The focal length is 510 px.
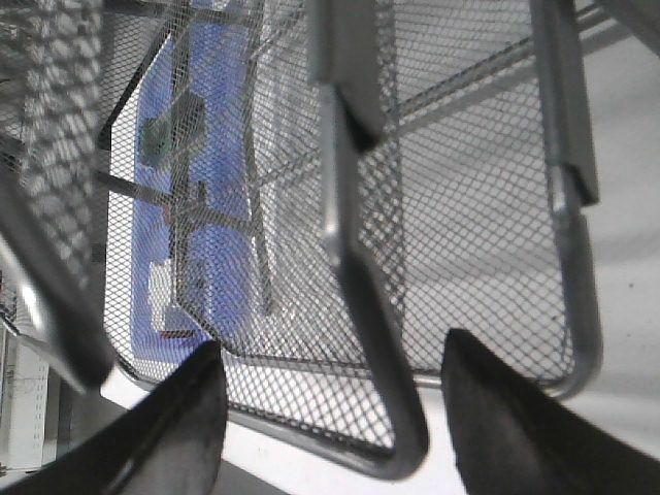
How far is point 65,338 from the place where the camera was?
0.262 feet

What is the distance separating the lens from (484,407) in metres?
0.088

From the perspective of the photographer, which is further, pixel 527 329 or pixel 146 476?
pixel 527 329

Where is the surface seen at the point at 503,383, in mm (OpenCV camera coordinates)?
(30, 25, 87)

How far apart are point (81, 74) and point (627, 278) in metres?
0.192

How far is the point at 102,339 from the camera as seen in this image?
0.085m

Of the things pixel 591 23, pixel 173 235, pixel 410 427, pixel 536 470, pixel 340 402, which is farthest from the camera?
pixel 173 235

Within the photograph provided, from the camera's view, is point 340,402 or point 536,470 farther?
point 340,402

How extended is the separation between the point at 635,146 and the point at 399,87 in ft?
0.372

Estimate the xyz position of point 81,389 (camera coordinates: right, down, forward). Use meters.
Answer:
(-0.040, 0.025, 0.084)

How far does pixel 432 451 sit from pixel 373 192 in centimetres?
11.8

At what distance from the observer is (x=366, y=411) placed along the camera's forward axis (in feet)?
0.377

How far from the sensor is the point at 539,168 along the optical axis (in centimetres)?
18.4

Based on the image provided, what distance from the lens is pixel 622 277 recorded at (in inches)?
6.50

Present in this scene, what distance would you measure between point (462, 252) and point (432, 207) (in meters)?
0.024

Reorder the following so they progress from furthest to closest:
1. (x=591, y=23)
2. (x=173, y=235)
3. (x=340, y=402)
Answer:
1. (x=173, y=235)
2. (x=591, y=23)
3. (x=340, y=402)

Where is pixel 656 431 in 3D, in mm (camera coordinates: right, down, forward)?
(100, 59, 154)

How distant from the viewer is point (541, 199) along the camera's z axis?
0.186m

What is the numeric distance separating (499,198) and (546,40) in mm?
94

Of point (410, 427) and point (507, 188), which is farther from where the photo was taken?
point (507, 188)

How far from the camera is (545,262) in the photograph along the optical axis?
0.613 ft

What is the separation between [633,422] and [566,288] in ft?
0.247

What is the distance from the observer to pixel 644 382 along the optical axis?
0.519ft
